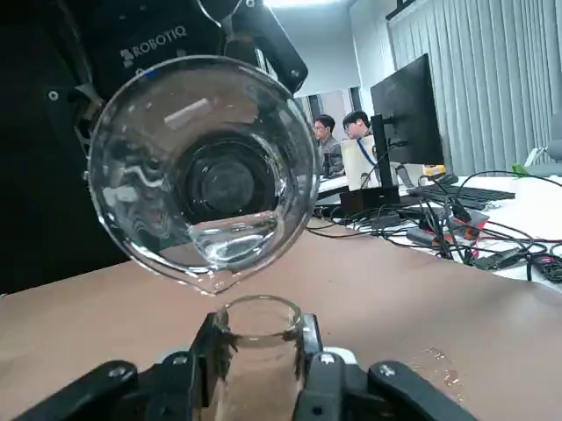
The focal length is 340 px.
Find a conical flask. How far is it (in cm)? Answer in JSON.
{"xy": [259, 352], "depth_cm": 12.0}
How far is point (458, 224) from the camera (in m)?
0.772
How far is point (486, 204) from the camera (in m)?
0.899
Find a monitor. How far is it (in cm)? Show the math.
Position in the image: (404, 109)
Endpoints: (398, 69), (413, 163)
Apparent size = sqrt((413 - 398)^2 + (163 - 69)^2) = 95 px
Physical size: about 31.9 cm
Depth = focal length * physical size / apparent size = 340 * 31.9 / 95 = 114.2 cm
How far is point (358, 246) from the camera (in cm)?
86.2
